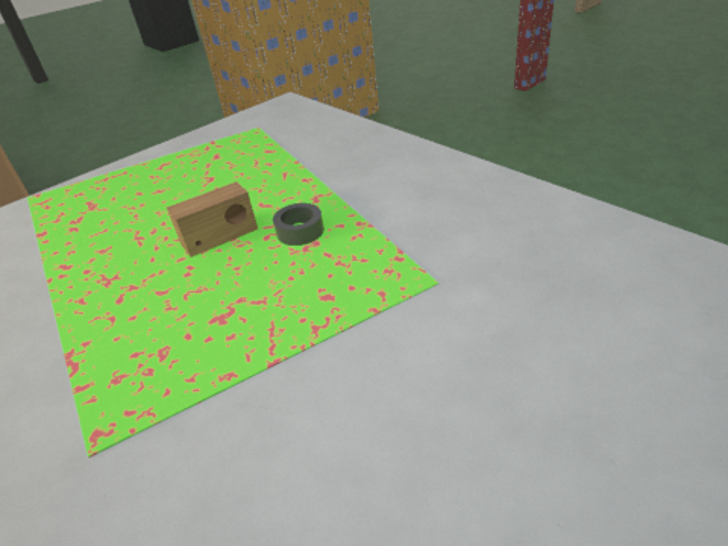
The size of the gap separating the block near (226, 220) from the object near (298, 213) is 2.1 centimetres.
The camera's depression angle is 39 deg.
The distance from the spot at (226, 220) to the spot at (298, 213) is 6.9 centimetres.
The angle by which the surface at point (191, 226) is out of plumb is 0 deg.
